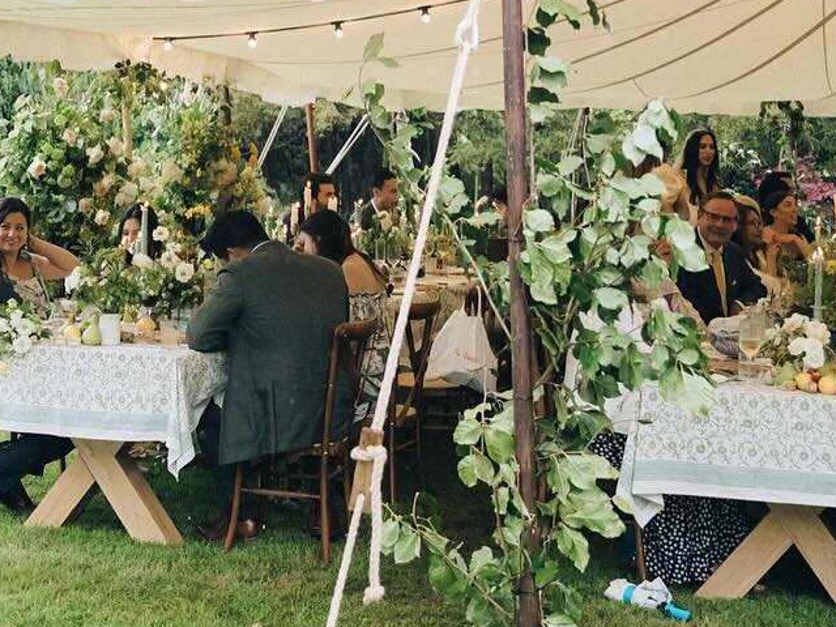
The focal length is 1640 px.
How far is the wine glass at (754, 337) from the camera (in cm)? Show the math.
Edge pixels: (749, 307), (758, 377)
True size ≈ 25.6 cm
Size in pixels = √((758 - 749)² + (377 - 307)²) = 71 px
Distance from the camera = focal length × true size / size in pixels = 1640 × 25.6 / 71 = 591.3 cm
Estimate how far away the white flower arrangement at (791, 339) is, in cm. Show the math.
Edge pixels: (761, 345), (831, 345)
True size ≈ 22.3 cm
Size in pixels = 831 - 761 = 70 px
Distance from the camera = focal length × true size / size in pixels = 1640 × 22.3 / 70 = 522.5 cm
